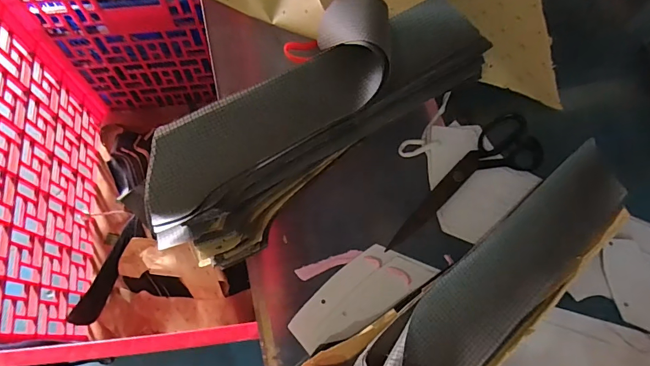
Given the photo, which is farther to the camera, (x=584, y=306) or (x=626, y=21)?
(x=626, y=21)

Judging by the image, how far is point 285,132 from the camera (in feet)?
1.604

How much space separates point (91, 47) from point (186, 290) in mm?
650

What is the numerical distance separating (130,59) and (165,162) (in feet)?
2.482

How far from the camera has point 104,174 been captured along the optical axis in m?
1.146

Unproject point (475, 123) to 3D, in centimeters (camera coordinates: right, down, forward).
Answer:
(22.4, -8.8, 60.6)

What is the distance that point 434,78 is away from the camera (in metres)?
0.529

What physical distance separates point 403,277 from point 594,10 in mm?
1915

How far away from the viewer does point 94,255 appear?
1.062m

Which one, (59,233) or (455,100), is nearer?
(455,100)

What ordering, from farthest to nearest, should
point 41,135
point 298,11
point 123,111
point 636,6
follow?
point 636,6 > point 123,111 > point 41,135 > point 298,11

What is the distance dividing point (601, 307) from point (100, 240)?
114.7 cm

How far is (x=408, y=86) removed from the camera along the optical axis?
51.0 centimetres

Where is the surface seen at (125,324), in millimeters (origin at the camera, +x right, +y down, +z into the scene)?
(-535, 378, 1000)

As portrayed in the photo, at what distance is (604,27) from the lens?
1.782m

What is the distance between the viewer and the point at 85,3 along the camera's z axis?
2.834ft

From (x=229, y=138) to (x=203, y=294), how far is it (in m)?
0.613

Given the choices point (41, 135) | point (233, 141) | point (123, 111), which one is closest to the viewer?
point (233, 141)

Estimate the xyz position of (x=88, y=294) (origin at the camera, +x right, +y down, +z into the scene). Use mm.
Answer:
(-609, 287, 965)

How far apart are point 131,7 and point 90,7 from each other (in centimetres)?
8.6

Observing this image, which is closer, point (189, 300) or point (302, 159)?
point (302, 159)

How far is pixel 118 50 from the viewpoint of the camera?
1.002 m

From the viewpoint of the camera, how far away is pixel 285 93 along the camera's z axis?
484mm
